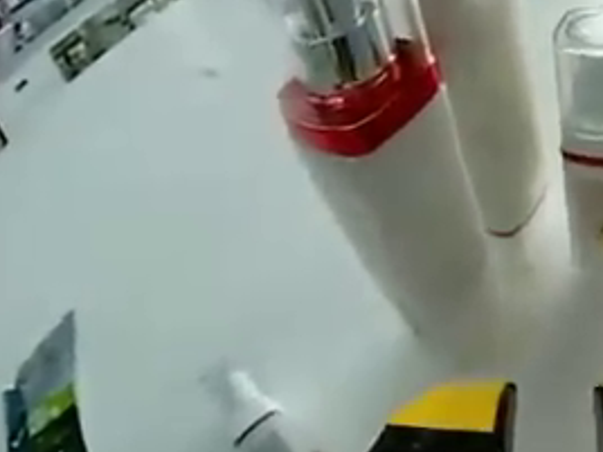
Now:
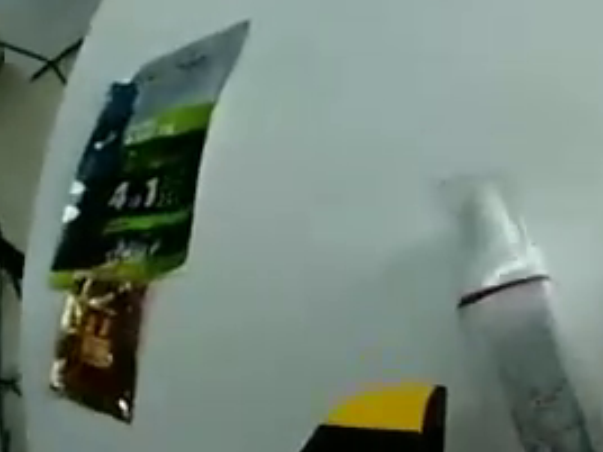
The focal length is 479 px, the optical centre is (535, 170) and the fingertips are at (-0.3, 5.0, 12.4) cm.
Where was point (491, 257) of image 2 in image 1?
[244, 412]
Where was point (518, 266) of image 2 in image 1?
[258, 410]
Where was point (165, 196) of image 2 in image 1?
out of view
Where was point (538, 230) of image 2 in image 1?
[278, 380]
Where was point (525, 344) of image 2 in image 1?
out of view
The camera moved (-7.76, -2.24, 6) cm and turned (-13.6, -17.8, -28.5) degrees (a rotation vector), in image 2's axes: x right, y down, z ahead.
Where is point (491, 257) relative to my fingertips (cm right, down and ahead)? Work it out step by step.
Match in image 1: (244, 412)
Lens distortion: too large to triangulate
Depth by eye ≈ 13.2 cm
Right of the camera = (x − centre x) × depth ÷ focal length = (491 − 535) × 13.2 ÷ 479 = -1.2 cm
Down from the camera = (y − centre y) × depth ÷ focal length = (257 − 170) × 13.2 ÷ 479 = 2.4 cm
From the fingertips = (right, down, depth) − fingertips = (-1.2, 2.4, 13.2) − (-0.3, 5.0, 12.4) = (-0.9, -2.6, 0.8) cm
Between the fingers? no
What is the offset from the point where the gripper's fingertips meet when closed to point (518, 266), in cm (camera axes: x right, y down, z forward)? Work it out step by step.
Match in image 1: (258, 410)
Lens distortion: too large to triangulate
Depth by eye ≈ 12.9 cm
Right of the camera = (x − centre x) × depth ÷ focal length = (518 − 535) × 12.9 ÷ 479 = -0.5 cm
Down from the camera = (y − centre y) × depth ÷ focal length = (266 − 170) × 12.9 ÷ 479 = 2.6 cm
From the fingertips = (right, down, depth) − fingertips = (-0.5, 2.6, 12.9) − (-0.3, 5.0, 12.4) = (-0.2, -2.4, 0.5) cm
Between the fingers? no
